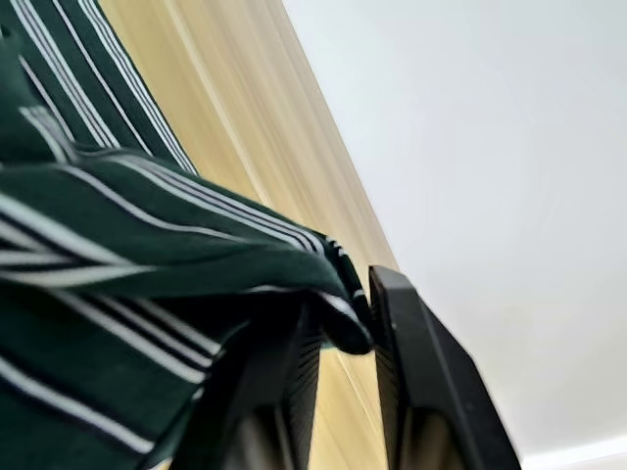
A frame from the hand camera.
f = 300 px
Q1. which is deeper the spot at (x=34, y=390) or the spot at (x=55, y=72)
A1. The spot at (x=55, y=72)

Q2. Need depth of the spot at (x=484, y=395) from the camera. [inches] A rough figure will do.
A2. 2 inches

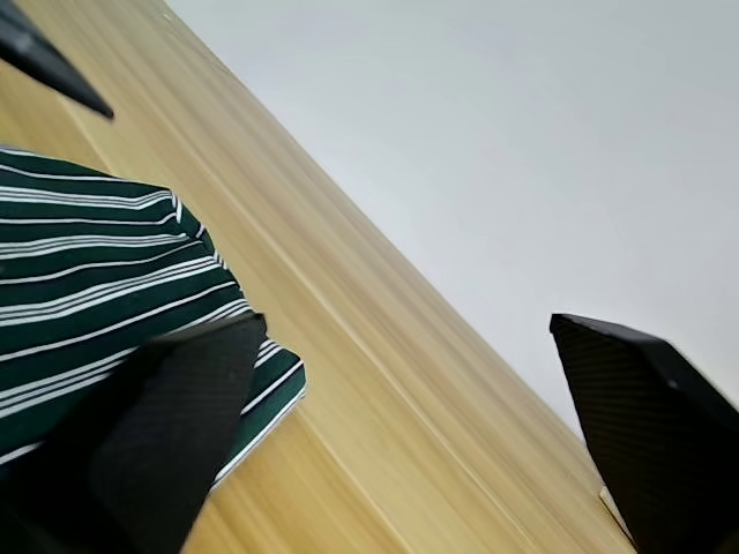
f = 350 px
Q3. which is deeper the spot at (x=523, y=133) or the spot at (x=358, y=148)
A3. The spot at (x=358, y=148)

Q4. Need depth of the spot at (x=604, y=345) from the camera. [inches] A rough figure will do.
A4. 3 inches

